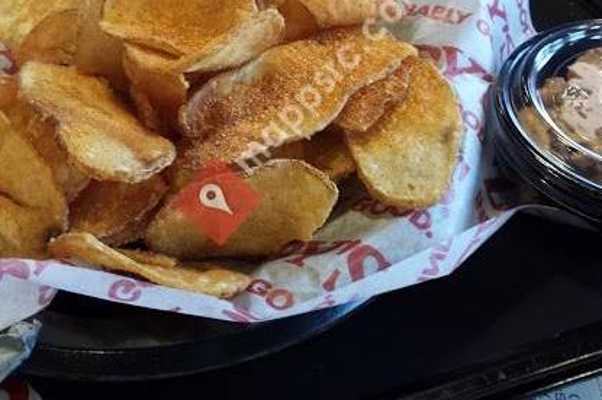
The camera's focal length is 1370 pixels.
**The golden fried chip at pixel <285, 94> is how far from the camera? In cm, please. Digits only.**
44.0

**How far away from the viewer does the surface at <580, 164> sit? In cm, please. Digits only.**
46.0

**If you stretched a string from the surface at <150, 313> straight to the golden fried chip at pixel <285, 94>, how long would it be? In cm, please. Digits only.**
8.3

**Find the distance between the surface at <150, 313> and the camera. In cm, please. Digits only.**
41.0

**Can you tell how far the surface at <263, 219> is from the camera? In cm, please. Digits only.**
41.9

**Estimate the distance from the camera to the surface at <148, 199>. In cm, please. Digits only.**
42.4

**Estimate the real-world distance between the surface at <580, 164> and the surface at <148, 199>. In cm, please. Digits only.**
14.6

